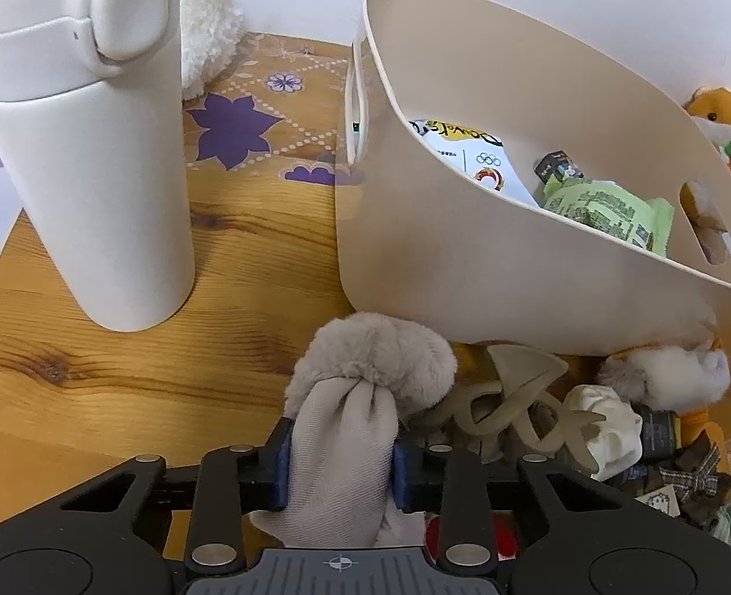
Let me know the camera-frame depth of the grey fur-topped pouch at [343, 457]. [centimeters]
Around 11.2 centimeters.
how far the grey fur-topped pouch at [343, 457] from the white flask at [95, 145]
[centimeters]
Around 10.6 centimeters.
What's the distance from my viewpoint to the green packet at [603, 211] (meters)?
Around 0.222 meters.
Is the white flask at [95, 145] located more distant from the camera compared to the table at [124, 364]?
No.
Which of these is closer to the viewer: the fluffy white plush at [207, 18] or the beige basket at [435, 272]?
The beige basket.
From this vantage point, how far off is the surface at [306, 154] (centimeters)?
Around 28.3 centimeters.
